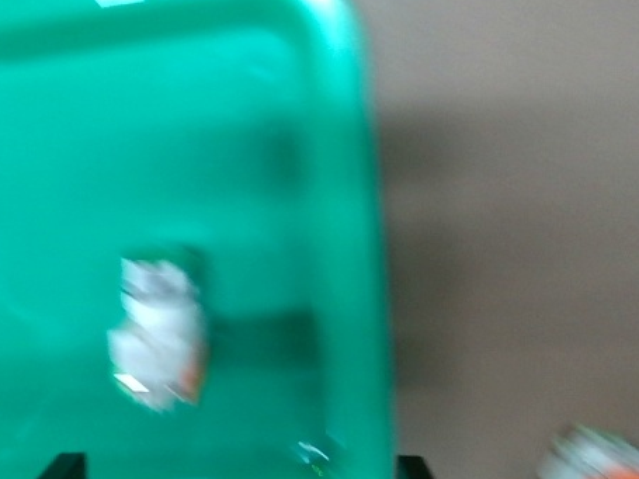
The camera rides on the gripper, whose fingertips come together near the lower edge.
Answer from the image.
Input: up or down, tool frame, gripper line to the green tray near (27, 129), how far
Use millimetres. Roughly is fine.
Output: Jog 112 millimeters up.
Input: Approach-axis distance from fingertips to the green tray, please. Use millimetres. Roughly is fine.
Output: 73 millimeters along the approach axis.
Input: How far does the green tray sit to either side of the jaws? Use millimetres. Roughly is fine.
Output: That's 95 millimeters left.
